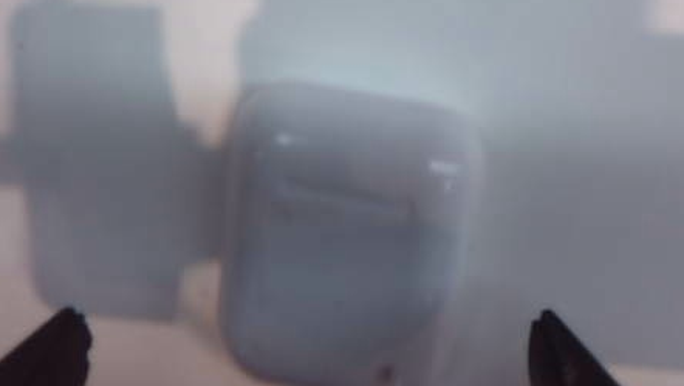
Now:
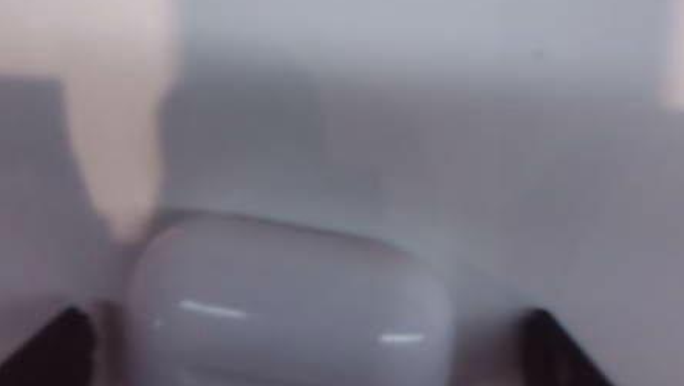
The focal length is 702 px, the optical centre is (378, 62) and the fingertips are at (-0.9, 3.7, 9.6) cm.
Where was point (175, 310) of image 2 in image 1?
[272, 142]
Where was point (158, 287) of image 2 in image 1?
[258, 126]
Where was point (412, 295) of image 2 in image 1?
[446, 133]
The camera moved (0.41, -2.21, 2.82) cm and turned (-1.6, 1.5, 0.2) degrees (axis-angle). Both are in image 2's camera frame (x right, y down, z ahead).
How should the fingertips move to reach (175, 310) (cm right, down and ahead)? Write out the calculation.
Match in image 1: (272, 142)
Lens distortion: small
Without the rotation = (272, 142) rotated by (1.6, -1.5, -0.2) degrees = (254, 123)
Parallax in y = 123 − 310 = -187 px
Pixels from centre = 123 − 62 = 61 px
Depth = (focal length × move down − pixels from centre × move ahead) / parallax = (702 × (-2.21) − 61 × 2.82) / (-187) = (-1551.42 − 172.02) / (-187) = -1723.44 / (-187) = 9.2 cm
Right of the camera = (x − centre x) × depth / focal length = (175 − 378) × 9.2 / 702 = -2.7 cm
Down from the camera = (y − centre y) × depth / focal length = (310 − 62) × 9.2 / 702 = 3.3 cm
Offset = (right, down, depth) − fingertips = (-2.7, 3.3, 9.2) − (-0.9, 3.7, 9.6) = (-1.8, -0.4, -0.4) cm
Between the fingers? yes
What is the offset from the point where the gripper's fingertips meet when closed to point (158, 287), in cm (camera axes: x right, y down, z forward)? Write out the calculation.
Match in image 1: (258, 126)
Lens distortion: small
Without the rotation = (258, 126) rotated by (1.6, -1.5, -0.2) degrees = (239, 107)
Parallax in y = 107 − 287 = -180 px
Pixels from centre = 107 − 62 = 45 px
Depth = (focal length × move down − pixels from centre × move ahead) / parallax = (702 × (-2.21) − 45 × 2.82) / (-180) = (-1551.42 − 126.9) / (-180) = -1678.32 / (-180) = 9.3 cm
Right of the camera = (x − centre x) × depth / focal length = (158 − 378) × 9.3 / 702 = -2.9 cm
Down from the camera = (y − centre y) × depth / focal length = (287 − 62) × 9.3 / 702 = 3.0 cm
Offset = (right, down, depth) − fingertips = (-2.9, 3.0, 9.3) − (-0.9, 3.7, 9.6) = (-2.0, -0.7, -0.3) cm
Between the fingers? maybe
